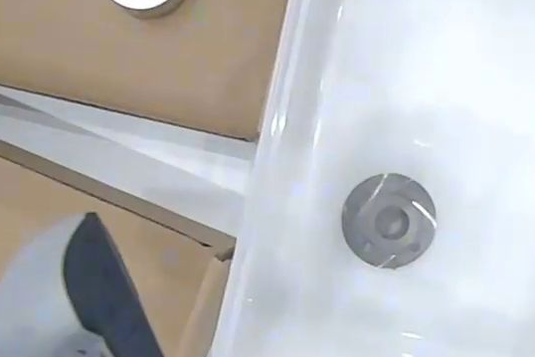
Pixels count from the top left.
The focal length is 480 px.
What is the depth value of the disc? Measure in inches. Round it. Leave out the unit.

11

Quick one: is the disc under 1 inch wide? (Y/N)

N.

